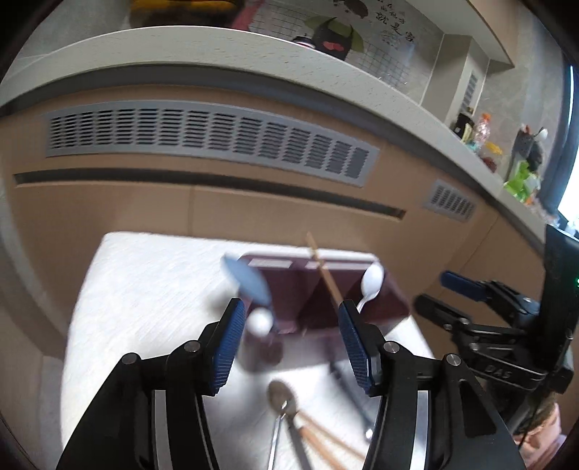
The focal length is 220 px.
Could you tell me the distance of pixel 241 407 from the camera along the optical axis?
18.5 cm

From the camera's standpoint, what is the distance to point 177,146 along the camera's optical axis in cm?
26.4

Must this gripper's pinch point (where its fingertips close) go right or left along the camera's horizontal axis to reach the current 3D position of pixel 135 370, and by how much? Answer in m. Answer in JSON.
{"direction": "left", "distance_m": 0.056}

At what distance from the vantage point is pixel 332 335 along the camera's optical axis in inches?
7.15

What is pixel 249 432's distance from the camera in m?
0.164

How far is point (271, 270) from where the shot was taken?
21.5 cm

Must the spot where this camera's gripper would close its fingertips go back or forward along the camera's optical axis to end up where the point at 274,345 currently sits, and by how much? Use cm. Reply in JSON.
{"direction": "forward", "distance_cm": 4.0}

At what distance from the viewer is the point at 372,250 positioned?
0.512 metres

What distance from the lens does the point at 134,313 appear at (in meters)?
0.220

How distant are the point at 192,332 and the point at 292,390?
0.447 feet

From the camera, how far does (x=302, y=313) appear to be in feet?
0.914

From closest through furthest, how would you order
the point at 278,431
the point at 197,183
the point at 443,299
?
the point at 278,431, the point at 197,183, the point at 443,299

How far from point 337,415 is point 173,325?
22.5cm

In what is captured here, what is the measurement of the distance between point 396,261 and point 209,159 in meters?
0.529

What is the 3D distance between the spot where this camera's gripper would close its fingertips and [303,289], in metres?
0.119

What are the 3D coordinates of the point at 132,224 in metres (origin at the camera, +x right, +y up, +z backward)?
(-0.276, 0.035, -0.318)

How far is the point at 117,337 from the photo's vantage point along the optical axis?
0.610 feet

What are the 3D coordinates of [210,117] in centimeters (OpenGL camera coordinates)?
(-10.8, 17.2, -25.1)

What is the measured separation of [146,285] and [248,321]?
0.191 meters

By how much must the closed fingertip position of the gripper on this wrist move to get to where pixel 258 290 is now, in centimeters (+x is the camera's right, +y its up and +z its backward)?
(-2.7, -0.4, -5.3)

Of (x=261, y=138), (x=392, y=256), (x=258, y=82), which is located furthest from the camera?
(x=392, y=256)

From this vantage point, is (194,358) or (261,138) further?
(261,138)

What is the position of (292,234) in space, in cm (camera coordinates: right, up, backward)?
(0.4, 1.9, -42.3)

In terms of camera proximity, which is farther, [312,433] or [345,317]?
[312,433]

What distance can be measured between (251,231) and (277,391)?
0.269 metres

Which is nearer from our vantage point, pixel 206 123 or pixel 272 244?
pixel 206 123

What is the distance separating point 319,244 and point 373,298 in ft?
0.664
